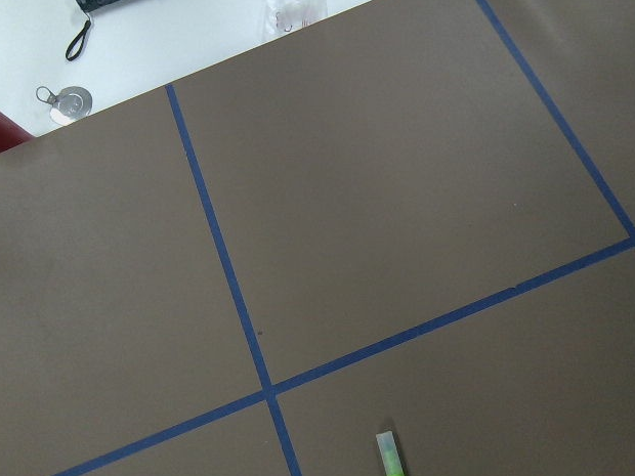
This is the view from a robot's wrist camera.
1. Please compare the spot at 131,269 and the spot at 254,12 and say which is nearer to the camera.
The spot at 131,269
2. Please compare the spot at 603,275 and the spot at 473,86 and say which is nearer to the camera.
The spot at 603,275
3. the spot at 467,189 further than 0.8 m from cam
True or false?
False
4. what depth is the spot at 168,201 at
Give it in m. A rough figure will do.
About 0.56 m
